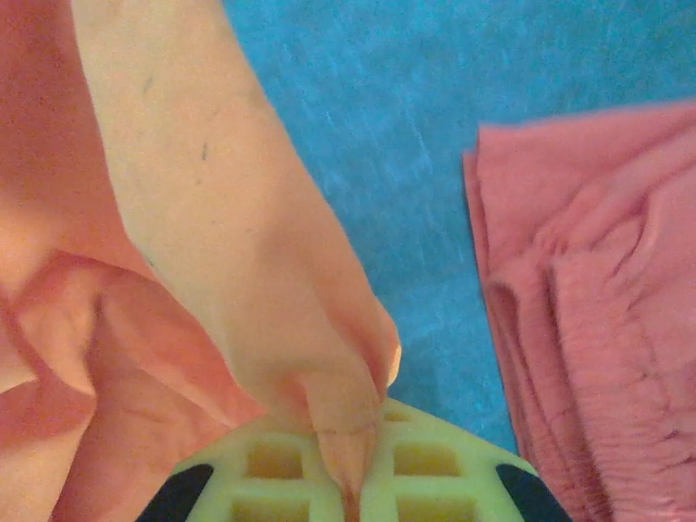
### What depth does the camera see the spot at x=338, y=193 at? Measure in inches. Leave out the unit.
12.0

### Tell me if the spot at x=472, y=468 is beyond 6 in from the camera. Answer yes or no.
No

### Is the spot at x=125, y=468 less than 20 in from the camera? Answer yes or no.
Yes

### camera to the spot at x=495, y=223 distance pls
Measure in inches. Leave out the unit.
10.4

